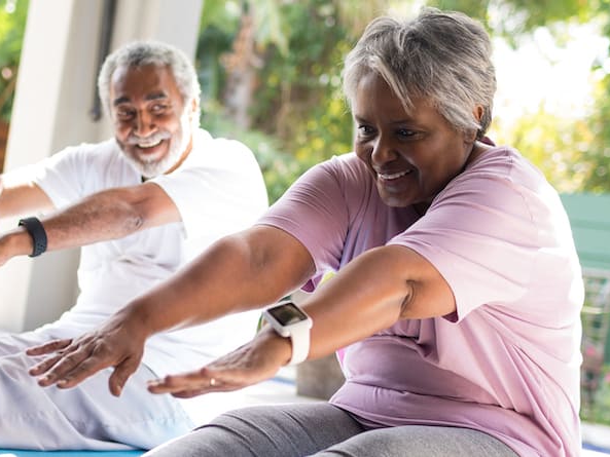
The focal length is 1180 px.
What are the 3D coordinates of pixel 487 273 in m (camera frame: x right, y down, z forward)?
(0.24, 0.06, 1.62)

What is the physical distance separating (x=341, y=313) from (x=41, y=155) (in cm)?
383

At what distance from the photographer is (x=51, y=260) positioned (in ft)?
16.9

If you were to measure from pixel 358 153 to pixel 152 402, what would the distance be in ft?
3.60

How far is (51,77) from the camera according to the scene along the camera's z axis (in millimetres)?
5156

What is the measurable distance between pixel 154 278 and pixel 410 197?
3.54 ft

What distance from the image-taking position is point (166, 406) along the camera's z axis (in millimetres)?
2692

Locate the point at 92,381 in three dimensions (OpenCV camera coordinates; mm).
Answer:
(-463, 335, 2539)

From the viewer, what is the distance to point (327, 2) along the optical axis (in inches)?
352

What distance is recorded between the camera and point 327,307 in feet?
4.84

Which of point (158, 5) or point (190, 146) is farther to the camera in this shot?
point (158, 5)

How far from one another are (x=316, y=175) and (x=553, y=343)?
0.45m

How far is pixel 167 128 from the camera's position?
2.80m

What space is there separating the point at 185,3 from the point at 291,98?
13.5 feet

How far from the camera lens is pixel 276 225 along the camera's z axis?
182 cm

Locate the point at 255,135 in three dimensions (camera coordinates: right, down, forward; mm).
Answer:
(-363, -687, 8667)

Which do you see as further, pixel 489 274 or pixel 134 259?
pixel 134 259

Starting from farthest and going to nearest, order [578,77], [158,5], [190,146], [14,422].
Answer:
[578,77], [158,5], [190,146], [14,422]

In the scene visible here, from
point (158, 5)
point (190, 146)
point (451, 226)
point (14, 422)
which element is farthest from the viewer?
point (158, 5)

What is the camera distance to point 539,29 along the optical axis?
8696mm

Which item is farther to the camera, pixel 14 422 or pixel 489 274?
pixel 14 422

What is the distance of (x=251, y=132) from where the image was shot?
28.6 ft

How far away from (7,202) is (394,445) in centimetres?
152
